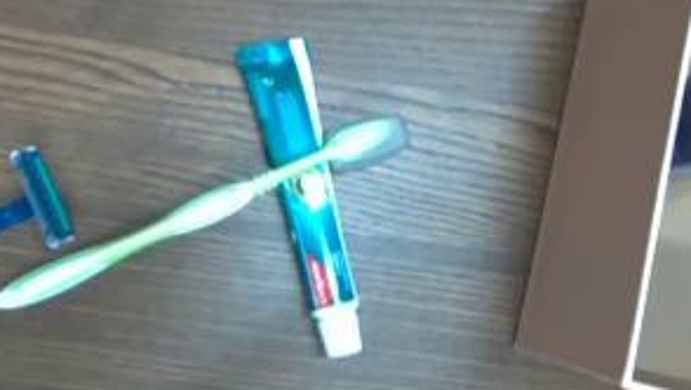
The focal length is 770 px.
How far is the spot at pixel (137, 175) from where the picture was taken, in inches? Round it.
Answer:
14 in
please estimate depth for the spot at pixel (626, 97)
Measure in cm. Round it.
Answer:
31 cm
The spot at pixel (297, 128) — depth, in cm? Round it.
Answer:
34 cm
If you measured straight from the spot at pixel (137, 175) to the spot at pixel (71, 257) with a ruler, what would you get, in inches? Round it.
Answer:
2 in
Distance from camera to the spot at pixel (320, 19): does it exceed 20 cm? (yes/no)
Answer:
Yes
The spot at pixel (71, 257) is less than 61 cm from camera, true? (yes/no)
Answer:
Yes
